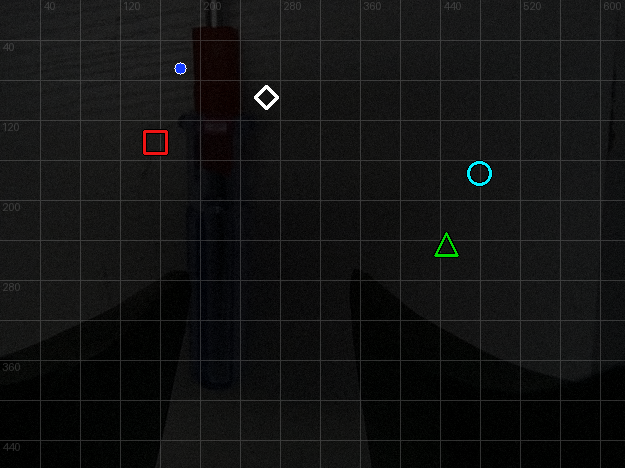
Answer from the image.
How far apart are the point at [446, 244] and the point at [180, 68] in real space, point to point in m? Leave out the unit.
0.111
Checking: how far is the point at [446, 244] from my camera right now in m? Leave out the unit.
0.174
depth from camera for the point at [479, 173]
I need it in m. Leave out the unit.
0.168
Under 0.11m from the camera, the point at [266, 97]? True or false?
false
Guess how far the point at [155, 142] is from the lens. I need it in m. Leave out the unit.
0.149
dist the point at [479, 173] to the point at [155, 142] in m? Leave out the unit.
0.112
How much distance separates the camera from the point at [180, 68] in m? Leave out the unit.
0.144
